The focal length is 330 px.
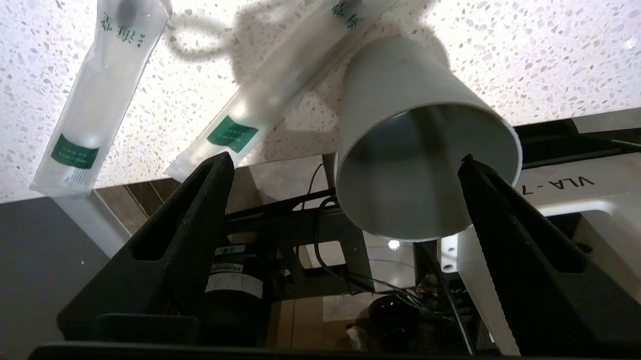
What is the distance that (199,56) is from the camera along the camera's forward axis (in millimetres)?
217

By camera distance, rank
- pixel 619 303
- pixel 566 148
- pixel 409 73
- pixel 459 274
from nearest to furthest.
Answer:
pixel 619 303 → pixel 409 73 → pixel 566 148 → pixel 459 274

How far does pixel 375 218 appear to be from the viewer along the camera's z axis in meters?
0.16

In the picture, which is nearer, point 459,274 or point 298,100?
point 298,100

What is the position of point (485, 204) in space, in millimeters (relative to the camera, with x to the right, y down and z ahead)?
(59, 8, 116)

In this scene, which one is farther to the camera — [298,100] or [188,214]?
[298,100]

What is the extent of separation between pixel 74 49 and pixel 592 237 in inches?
18.93

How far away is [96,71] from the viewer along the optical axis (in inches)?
8.04

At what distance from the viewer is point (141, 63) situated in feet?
0.69

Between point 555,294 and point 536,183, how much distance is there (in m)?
0.27

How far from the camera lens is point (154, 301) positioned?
7.5cm

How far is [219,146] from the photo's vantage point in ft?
0.82

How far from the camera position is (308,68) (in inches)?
8.13

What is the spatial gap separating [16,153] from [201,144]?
161mm

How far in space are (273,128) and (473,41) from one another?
14.7 cm

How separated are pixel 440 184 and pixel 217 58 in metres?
0.16

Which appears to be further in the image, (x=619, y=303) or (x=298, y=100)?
(x=298, y=100)

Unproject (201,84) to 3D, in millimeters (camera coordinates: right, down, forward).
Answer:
(-84, -68, 229)

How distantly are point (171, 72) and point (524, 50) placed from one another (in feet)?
0.78

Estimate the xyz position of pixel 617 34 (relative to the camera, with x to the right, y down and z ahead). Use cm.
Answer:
(18.9, -9.3, 20.7)

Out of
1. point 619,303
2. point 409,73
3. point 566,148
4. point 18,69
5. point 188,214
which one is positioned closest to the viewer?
point 619,303

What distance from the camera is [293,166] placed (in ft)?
3.21

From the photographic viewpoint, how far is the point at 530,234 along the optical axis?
0.10m
